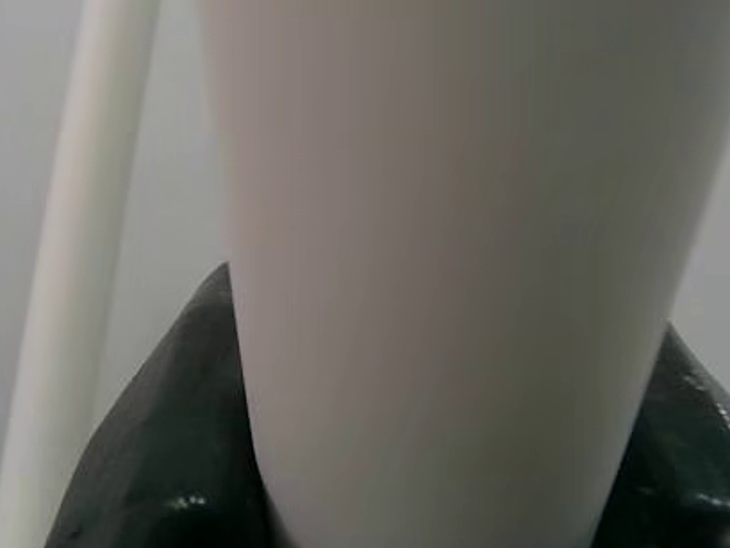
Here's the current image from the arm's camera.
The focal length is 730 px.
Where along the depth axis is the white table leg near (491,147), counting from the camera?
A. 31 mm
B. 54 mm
B. 54 mm
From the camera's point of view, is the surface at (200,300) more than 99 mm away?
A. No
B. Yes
A. No
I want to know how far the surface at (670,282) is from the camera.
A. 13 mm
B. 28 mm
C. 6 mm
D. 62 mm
D. 62 mm
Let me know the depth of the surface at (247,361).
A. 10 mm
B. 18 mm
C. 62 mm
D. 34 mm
C. 62 mm
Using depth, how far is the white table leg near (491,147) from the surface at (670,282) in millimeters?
20 mm.
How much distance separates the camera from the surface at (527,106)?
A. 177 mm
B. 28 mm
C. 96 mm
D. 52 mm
D. 52 mm
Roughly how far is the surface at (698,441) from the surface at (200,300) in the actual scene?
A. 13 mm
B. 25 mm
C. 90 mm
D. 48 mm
D. 48 mm
